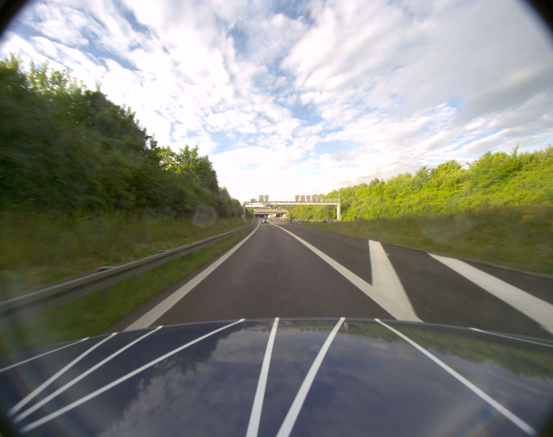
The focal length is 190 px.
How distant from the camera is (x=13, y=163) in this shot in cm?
606

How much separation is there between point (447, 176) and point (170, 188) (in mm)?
55432

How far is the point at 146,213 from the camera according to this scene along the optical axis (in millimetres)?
12958

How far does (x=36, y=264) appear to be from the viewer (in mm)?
5068

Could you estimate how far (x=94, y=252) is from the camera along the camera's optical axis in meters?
6.67

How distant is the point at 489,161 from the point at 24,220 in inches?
2281

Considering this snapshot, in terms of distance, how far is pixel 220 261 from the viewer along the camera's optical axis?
7900 mm

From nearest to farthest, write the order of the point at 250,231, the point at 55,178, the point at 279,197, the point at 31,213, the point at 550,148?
the point at 31,213 → the point at 55,178 → the point at 250,231 → the point at 550,148 → the point at 279,197

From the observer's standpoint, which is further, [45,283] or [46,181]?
[46,181]

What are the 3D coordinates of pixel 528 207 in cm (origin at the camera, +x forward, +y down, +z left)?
(879, -57, -1134)

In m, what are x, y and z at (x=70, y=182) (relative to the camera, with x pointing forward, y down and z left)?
(8.28, -1.61, 8.82)

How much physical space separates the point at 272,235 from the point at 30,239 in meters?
14.9

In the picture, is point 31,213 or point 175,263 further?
point 31,213

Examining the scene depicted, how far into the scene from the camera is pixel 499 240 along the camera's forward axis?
7.61 m

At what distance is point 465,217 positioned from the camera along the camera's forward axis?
1050cm

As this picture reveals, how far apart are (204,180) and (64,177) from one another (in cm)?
2014

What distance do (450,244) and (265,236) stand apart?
12673 millimetres

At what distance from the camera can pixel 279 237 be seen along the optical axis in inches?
653

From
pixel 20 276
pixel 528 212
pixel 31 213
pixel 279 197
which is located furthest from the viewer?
pixel 279 197

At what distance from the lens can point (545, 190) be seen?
83.6 ft

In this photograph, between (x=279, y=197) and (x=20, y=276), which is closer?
(x=20, y=276)

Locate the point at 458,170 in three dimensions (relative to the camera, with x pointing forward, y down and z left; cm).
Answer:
(4607, -1184, -4297)

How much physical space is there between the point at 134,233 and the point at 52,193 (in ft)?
9.77
